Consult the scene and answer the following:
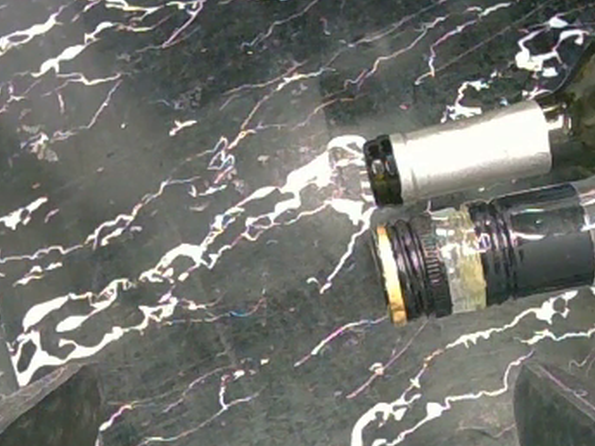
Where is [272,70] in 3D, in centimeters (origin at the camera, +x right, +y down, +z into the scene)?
(-1.4, -8.8, 44.2)

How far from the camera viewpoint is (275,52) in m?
0.447

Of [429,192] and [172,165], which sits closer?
[429,192]

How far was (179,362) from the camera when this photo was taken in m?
0.366

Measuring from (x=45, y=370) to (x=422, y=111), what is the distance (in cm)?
23.9

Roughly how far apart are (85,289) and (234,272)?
3.20 inches

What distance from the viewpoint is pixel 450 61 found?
420 millimetres

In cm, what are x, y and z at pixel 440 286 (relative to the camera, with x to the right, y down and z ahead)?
(3.7, 1.6, 19.2)

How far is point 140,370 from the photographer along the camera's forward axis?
14.47 inches

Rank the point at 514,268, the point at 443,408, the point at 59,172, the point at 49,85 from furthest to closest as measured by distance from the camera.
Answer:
the point at 49,85 → the point at 59,172 → the point at 443,408 → the point at 514,268

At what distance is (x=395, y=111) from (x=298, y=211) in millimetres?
78

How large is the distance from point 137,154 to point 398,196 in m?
0.195

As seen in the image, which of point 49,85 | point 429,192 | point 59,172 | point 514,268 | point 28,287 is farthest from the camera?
point 49,85

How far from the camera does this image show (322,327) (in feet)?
1.180

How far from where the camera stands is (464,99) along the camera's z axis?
40.6 cm

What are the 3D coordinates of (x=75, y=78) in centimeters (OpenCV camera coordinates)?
(-13.6, -8.8, 46.9)

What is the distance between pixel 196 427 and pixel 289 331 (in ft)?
0.209

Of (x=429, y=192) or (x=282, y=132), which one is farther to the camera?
(x=282, y=132)

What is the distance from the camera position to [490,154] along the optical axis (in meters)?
0.283

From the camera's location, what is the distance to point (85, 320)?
387 mm

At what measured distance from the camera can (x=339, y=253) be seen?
37.7 centimetres

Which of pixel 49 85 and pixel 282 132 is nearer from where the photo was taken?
pixel 282 132

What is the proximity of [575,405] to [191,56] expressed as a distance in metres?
0.382
